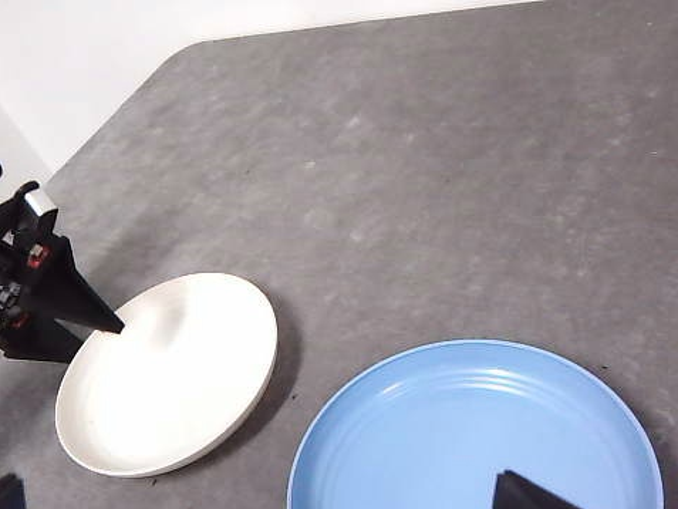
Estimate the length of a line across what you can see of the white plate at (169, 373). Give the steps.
Physical size ≈ 19.7 cm
Opposite edges: (77, 464), (261, 290)
Apparent size = √((261 − 77)² + (464 − 290)²) = 253 px
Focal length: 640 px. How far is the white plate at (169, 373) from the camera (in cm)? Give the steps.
Depth = focal length × physical size ÷ apparent size = 640 × 19.7 ÷ 253 = 49.8 cm
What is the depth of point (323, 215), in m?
0.595
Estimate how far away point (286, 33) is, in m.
0.875
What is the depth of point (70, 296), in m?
0.509
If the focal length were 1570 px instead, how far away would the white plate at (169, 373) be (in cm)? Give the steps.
Depth = focal length × physical size ÷ apparent size = 1570 × 19.7 ÷ 253 = 122.2 cm
